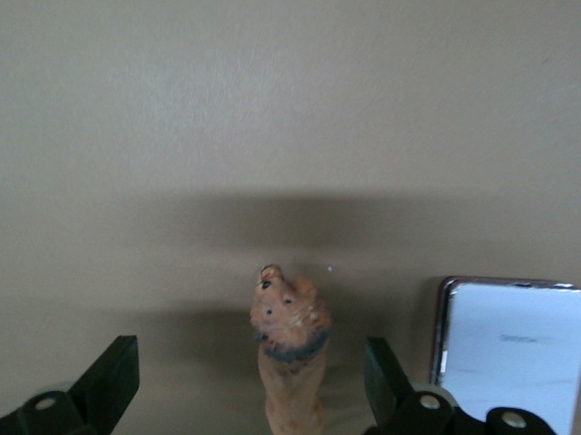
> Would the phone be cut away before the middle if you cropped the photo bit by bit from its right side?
yes
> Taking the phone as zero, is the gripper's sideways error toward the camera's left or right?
left
